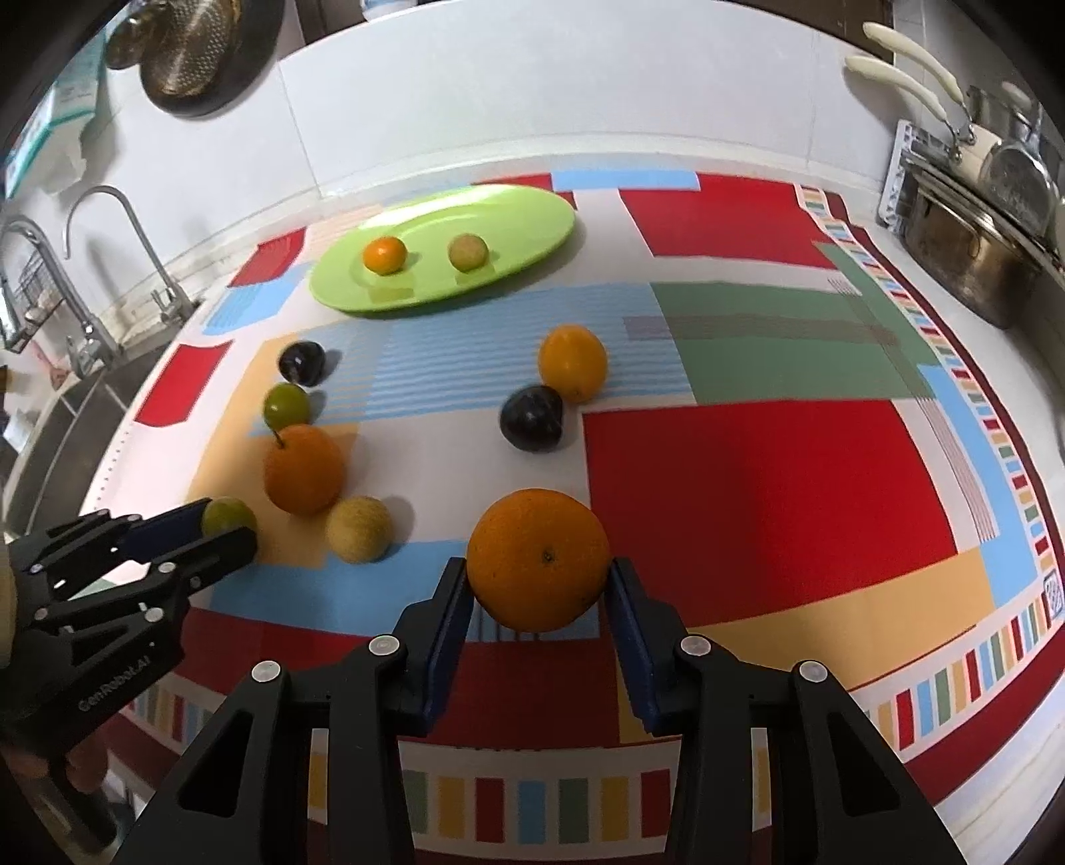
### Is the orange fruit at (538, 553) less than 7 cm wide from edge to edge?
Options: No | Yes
Yes

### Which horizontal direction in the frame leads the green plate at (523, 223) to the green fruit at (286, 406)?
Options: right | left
left

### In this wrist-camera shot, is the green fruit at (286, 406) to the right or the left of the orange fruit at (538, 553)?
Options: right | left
left

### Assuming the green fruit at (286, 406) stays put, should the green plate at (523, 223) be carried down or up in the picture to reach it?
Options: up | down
down

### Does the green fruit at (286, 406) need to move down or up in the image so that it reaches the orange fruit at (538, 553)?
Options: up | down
down

